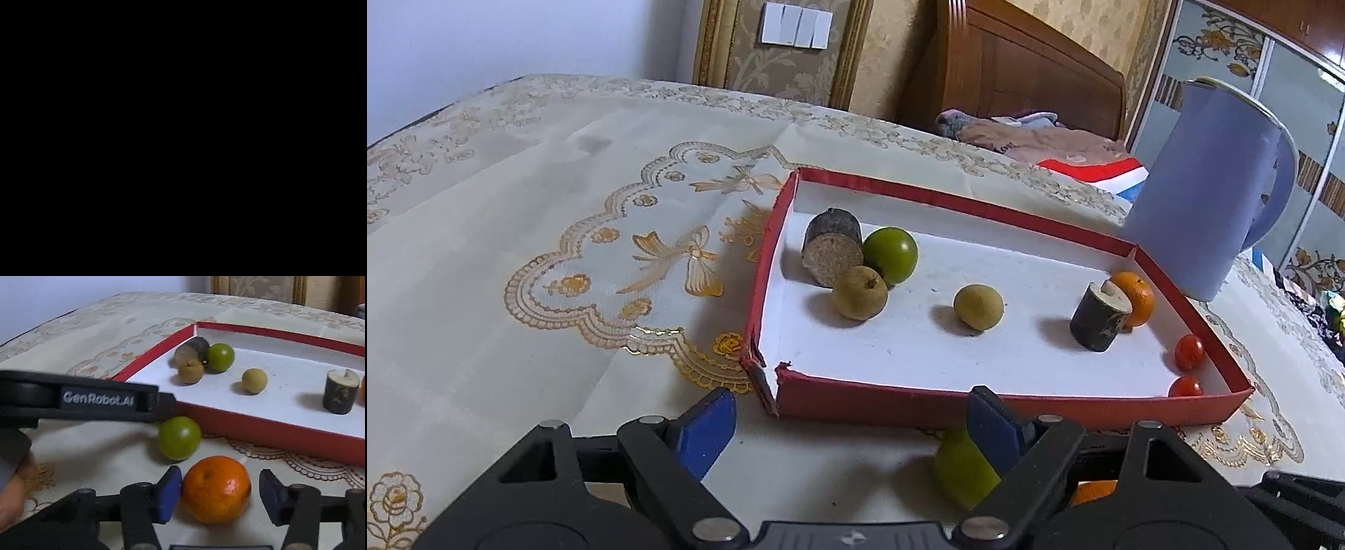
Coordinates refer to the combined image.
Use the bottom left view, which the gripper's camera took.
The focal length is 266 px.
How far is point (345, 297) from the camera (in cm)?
107.9
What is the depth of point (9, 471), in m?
0.114
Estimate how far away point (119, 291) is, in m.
0.915
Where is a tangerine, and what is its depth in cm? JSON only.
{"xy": [216, 489], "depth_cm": 11.9}
